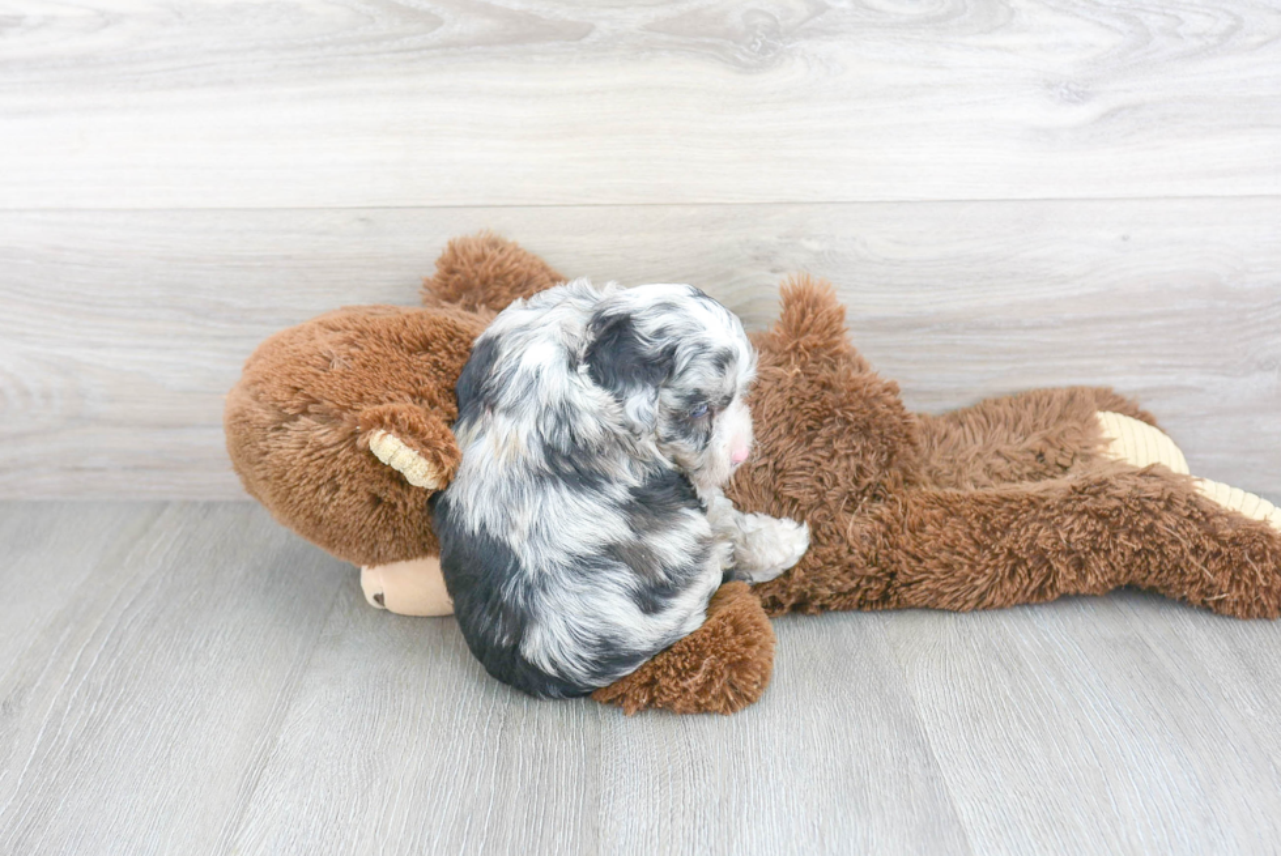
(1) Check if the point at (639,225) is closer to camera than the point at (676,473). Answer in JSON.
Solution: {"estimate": false}
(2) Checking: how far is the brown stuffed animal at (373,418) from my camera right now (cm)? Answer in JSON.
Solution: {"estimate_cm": 65.6}
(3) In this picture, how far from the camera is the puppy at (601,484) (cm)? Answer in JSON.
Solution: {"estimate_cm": 64.7}
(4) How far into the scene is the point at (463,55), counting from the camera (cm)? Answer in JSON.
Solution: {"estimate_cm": 77.1}
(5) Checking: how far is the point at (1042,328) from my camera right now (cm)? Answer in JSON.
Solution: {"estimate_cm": 83.5}
